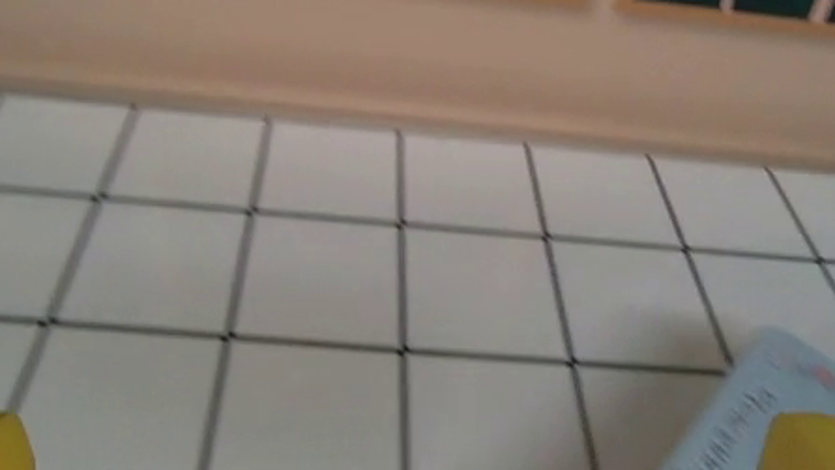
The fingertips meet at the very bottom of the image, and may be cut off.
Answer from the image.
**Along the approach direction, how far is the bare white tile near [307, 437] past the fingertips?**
Around 21 centimeters

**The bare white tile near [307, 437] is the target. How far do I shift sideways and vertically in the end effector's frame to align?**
Left: 4 centimeters; down: 21 centimeters

